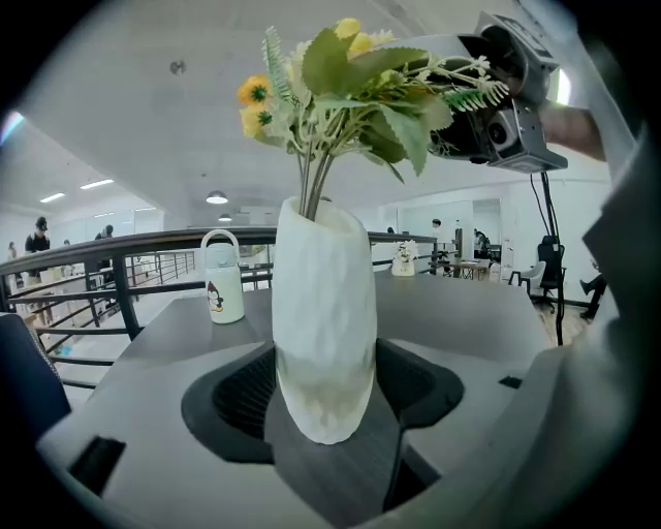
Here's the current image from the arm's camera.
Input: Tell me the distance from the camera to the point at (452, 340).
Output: 0.21 m.
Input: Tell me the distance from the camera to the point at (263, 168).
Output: 3.83 m.
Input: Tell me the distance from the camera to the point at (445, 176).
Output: 2.80 m.
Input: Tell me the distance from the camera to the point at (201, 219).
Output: 5.20 m.
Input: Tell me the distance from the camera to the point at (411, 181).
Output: 3.42 m.
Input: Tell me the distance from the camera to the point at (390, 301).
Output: 0.44 m.
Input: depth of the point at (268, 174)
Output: 4.08 m.
